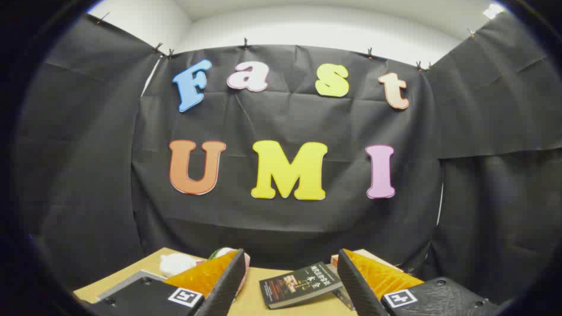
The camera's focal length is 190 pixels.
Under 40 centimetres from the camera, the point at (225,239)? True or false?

false

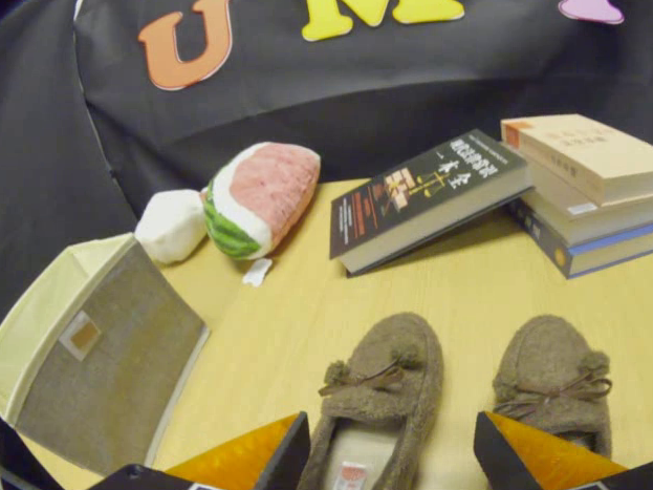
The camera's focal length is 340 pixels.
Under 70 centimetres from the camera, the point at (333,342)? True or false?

true

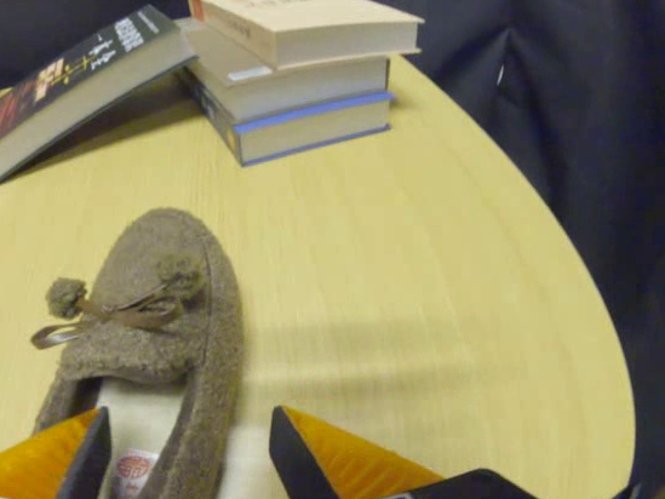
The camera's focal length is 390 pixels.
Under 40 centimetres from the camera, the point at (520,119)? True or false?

false

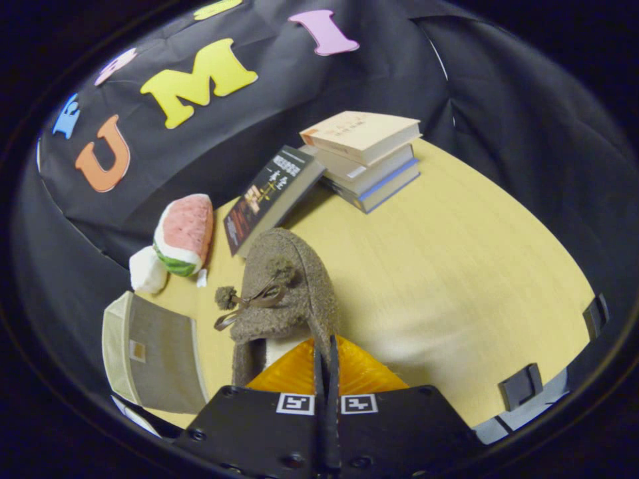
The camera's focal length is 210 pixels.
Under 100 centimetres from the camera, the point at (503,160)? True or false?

true

